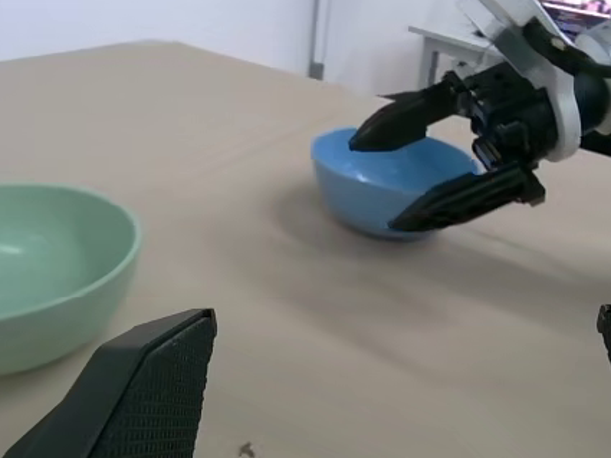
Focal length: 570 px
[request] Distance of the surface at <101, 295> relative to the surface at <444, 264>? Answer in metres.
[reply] 0.234 m
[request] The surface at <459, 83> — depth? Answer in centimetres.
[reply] 36.2 cm
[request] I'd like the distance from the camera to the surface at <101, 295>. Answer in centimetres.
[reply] 27.2 cm
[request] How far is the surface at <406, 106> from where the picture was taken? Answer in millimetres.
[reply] 385 mm
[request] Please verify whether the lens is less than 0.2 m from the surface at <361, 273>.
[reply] No
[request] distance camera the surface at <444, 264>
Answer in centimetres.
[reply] 40.1 cm
